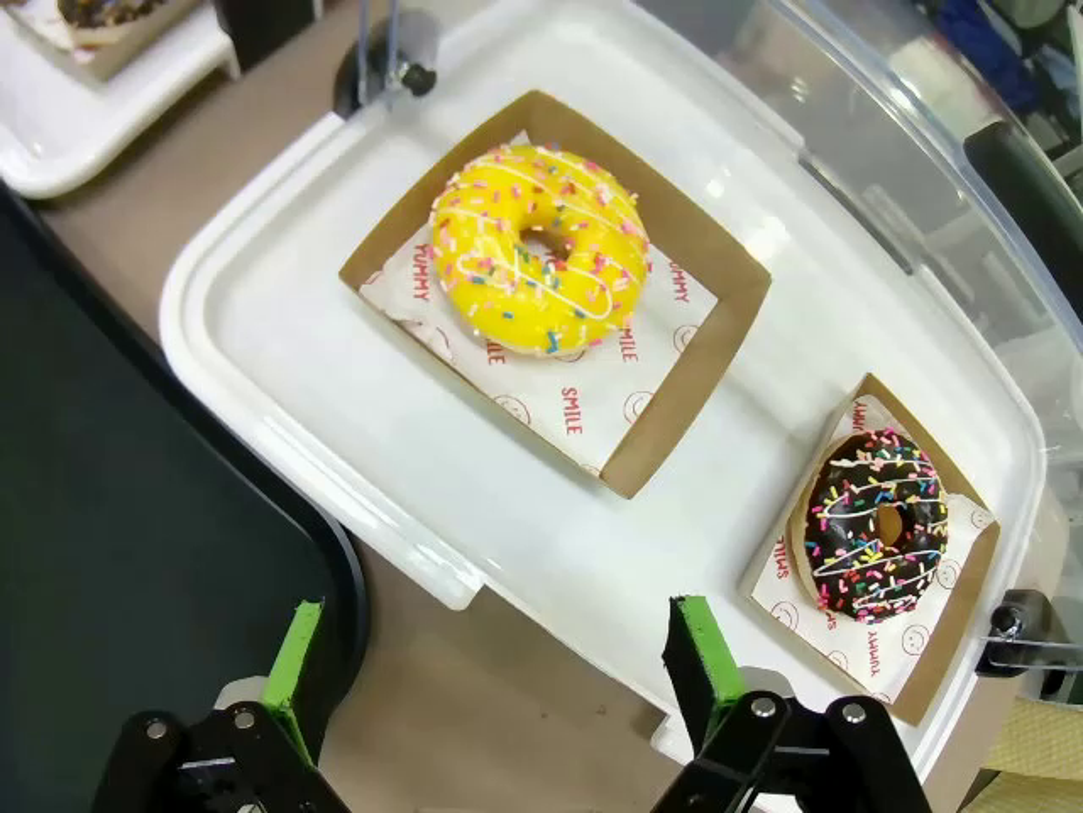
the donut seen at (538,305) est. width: 87 millimeters
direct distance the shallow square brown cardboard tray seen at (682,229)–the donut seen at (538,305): 90 millimeters
